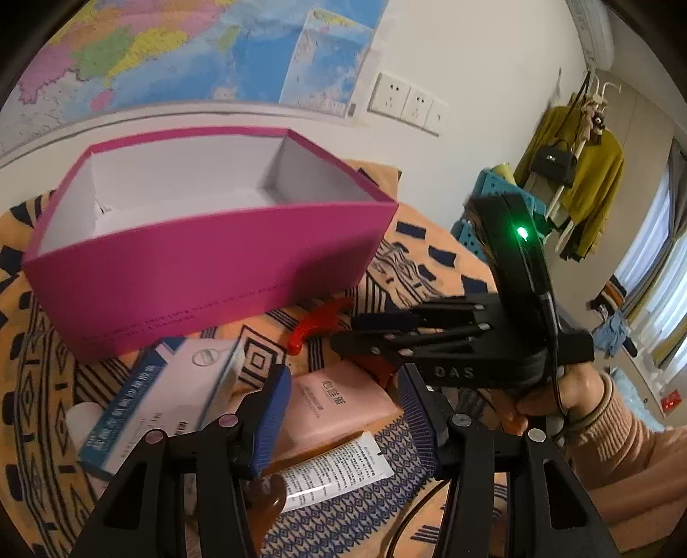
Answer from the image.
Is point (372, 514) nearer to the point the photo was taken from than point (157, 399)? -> no
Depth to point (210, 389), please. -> 11.9 cm
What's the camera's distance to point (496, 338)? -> 13.2 cm
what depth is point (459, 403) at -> 21.1 cm
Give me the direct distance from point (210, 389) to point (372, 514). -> 12.7 cm
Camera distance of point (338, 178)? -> 27.4 cm
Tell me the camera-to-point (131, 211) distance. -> 25.2 cm
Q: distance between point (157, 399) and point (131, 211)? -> 29.4 cm
